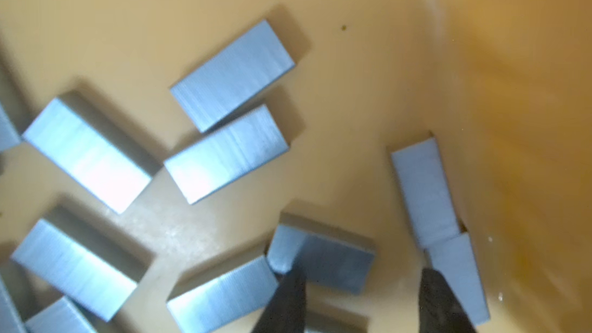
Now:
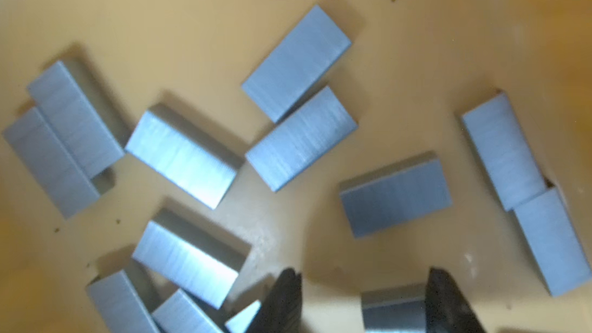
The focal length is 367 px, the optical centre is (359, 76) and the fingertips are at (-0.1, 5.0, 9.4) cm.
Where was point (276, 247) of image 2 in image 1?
[184, 259]
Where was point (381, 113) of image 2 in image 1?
[314, 138]
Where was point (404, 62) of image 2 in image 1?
[345, 92]
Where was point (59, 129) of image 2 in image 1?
out of view
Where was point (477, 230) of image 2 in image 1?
[392, 264]
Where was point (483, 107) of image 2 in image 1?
[414, 148]
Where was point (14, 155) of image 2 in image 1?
out of view
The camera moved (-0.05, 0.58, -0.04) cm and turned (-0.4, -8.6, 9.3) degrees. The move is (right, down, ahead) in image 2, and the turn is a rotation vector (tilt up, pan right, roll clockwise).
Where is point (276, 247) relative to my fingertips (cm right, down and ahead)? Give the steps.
In image 1: (184, 259)
Lens distortion: small
With the camera's turn undone = (184, 259) rotated by (0.4, 8.6, -9.3) degrees = (277, 267)
Disparity in y = 267 − 247 = 20 px
Pixels from centre = 267 − 76 = 191 px
Depth = (focal length × move down − pixels from centre × move ahead) / disparity = (367 × 0.58 − 191 × (-0.04)) / 20 = (212.86 − (-7.64)) / 20 = 220.5 / 20 = 11.0 cm
Right of the camera ≈ -2.5 cm
Down from the camera ≈ 4.8 cm
Offset = (right, down, depth) − fingertips = (-2.5, 4.8, 11.0) − (-0.1, 5.0, 9.4) = (-2.4, -0.2, 1.6) cm
Is that point where the fingertips would close? no
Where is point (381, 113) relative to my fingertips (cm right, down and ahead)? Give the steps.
In image 1: (314, 138)
Lens distortion: small
With the camera's turn undone = (314, 138) rotated by (0.4, 8.6, -9.3) degrees = (379, 137)
Disparity in y = 137 − 113 = 24 px
Pixels from centre = 137 − 76 = 61 px
Depth = (focal length × move down − pixels from centre × move ahead) / disparity = (367 × 0.58 − 61 × (-0.04)) / 24 = (212.86 − (-2.44)) / 24 = 215.3 / 24 = 9.0 cm
Right of the camera = (x − centre x) × depth / focal length = (381 − 359) × 9.0 / 367 = 0.5 cm
Down from the camera = (y − centre y) × depth / focal length = (113 − 76) × 9.0 / 367 = 0.9 cm
Offset = (right, down, depth) − fingertips = (0.5, 0.9, 9.0) − (-0.1, 5.0, 9.4) = (0.6, -4.1, -0.4) cm
Is that point where the fingertips would close? no
